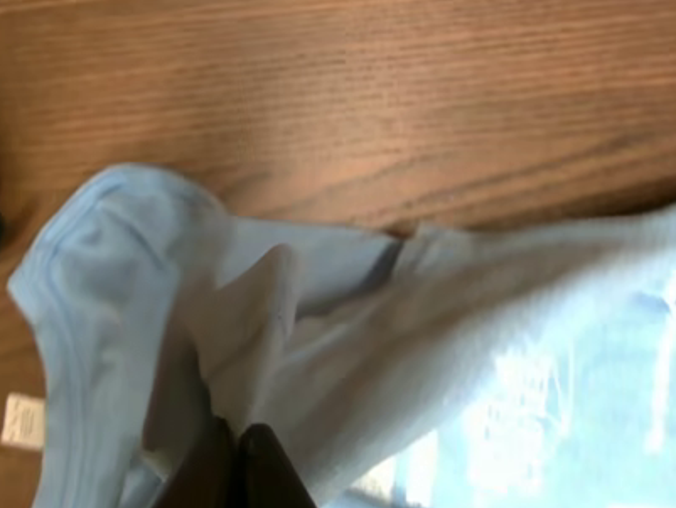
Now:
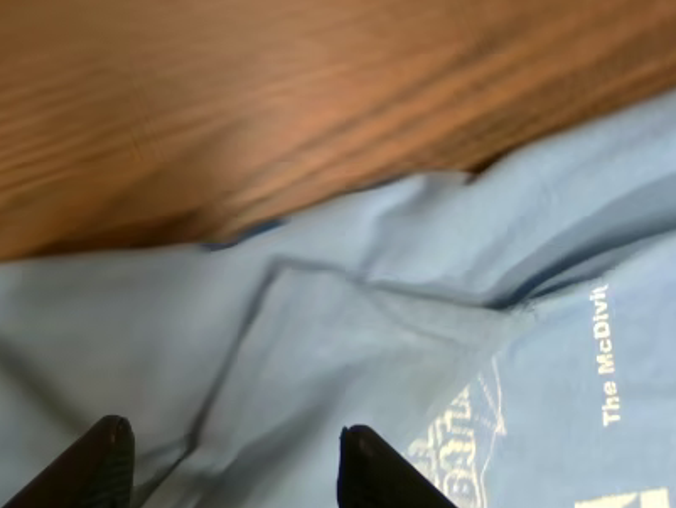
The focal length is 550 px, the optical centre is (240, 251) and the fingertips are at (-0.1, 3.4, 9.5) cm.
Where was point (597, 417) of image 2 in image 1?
[643, 444]
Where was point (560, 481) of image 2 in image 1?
[602, 485]
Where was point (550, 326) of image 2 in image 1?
[619, 358]
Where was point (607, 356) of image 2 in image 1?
[663, 398]
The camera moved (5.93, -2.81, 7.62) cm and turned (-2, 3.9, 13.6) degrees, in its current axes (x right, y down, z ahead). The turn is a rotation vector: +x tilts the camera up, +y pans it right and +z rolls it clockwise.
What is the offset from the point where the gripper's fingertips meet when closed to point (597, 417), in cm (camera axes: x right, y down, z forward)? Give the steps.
Same point in image 1: (643, 444)
Lens distortion: small
Corrected for the turn = (643, 444) rotated by (2, -3.9, -13.6) degrees = (615, 324)
Shift in y = 324 - 417 = -93 px
Pixels from centre = 324 - 251 = 73 px
Depth = (focal length * move down - pixels from centre * move ahead) / shift = (550 * (-2.81) - 73 * 7.62) / (-93) = (-1545.5 - 556.26) / (-93) = -2101.76 / (-93) = 22.6 cm
Right of the camera ~ 14.9 cm
Down from the camera ~ 7.0 cm
Offset = (right, down, depth) - fingertips = (14.9, 7.0, 22.6) - (-0.1, 3.4, 9.5) = (15.0, 3.6, 13.1) cm
Between the fingers? no
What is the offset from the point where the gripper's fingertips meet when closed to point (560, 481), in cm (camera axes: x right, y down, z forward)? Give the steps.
Same point in image 1: (602, 485)
Lens distortion: small
Corrected for the turn = (602, 485) rotated by (2, -3.9, -13.6) degrees = (587, 371)
Shift in y = 371 - 481 = -110 px
Pixels from centre = 371 - 251 = 120 px
Depth = (focal length * move down - pixels from centre * move ahead) / shift = (550 * (-2.81) - 120 * 7.62) / (-110) = (-1545.5 - 914.4) / (-110) = -2459.9 / (-110) = 22.4 cm
Right of the camera ~ 13.2 cm
Down from the camera ~ 9.5 cm
Offset = (right, down, depth) - fingertips = (13.2, 9.5, 22.4) - (-0.1, 3.4, 9.5) = (13.3, 6.1, 12.9) cm
Between the fingers? no
